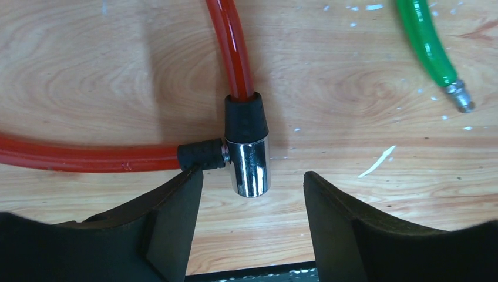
Question: To push the metal end pin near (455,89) off the farther of the photo's left and right edges, which side of it do I poke, left or right?
Answer: right

Question: To list the metal end pin ahead of the small metal cylinder near (249,157) when naming things across the image from one edge to the other, which edge, left or right, do you begin at?
Answer: right

